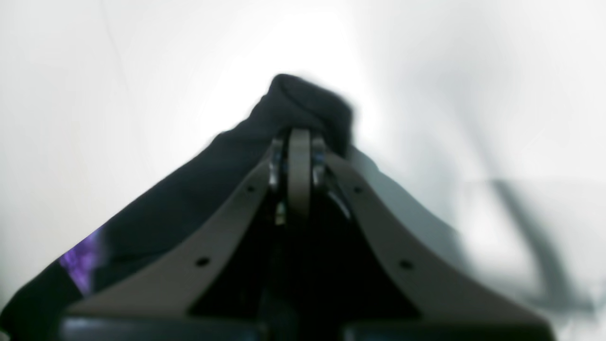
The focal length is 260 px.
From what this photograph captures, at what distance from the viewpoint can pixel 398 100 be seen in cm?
10.8

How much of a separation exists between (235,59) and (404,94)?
0.093m

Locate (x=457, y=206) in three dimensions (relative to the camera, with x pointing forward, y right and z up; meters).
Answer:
(0.101, 0.060, -0.014)

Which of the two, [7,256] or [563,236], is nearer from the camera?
[563,236]

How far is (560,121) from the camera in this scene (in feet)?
0.283

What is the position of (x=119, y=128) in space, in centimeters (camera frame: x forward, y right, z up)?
(19.6, -13.9, 3.2)

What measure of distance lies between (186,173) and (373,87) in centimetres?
11.3

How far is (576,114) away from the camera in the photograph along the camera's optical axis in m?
0.084

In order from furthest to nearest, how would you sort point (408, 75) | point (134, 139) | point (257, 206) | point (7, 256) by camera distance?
point (7, 256)
point (134, 139)
point (408, 75)
point (257, 206)

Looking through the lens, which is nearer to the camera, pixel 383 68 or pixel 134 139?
pixel 383 68

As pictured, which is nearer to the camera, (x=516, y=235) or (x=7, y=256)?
(x=516, y=235)

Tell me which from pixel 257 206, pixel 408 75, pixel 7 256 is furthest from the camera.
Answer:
pixel 7 256

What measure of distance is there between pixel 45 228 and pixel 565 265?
1.291 ft

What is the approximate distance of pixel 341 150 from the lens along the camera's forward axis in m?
0.114

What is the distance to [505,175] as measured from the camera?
0.094 meters

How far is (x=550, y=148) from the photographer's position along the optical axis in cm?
8.8

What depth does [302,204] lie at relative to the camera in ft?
0.310

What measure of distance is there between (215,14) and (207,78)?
36mm

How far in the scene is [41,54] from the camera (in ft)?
0.815

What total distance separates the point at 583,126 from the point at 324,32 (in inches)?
4.06

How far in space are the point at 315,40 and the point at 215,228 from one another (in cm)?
9.8

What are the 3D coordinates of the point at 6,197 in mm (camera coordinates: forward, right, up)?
(306, -357, -32)

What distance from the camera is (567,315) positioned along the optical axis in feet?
0.287
